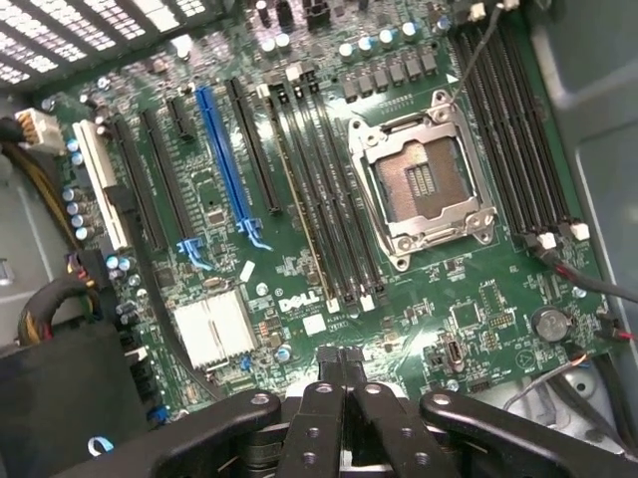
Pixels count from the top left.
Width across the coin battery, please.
0.024 m
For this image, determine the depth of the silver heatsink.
0.257 m
